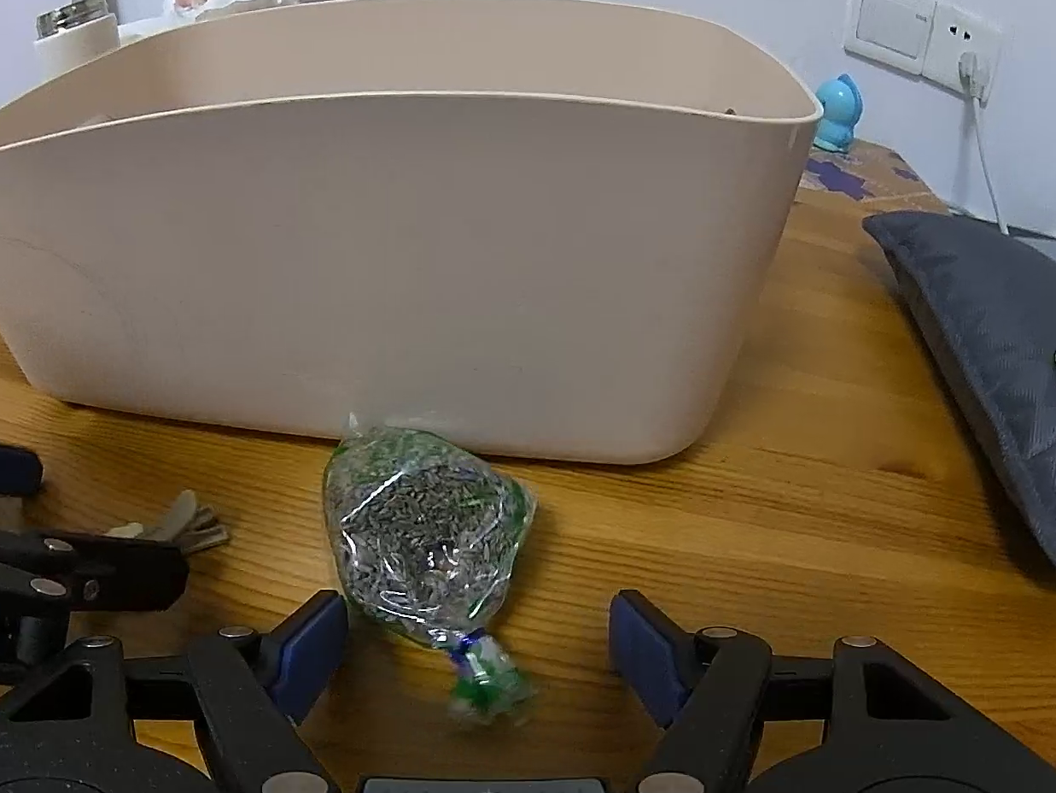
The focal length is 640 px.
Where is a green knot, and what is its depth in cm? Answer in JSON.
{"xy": [423, 539], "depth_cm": 13.7}
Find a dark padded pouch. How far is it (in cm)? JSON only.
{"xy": [1019, 386], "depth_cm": 18.2}
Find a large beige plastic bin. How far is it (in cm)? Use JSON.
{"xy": [354, 266], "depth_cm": 14.3}
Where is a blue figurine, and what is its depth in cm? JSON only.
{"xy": [837, 111], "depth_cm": 42.6}
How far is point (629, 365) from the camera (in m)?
0.160
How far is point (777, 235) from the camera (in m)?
0.135
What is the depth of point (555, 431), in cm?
18.3
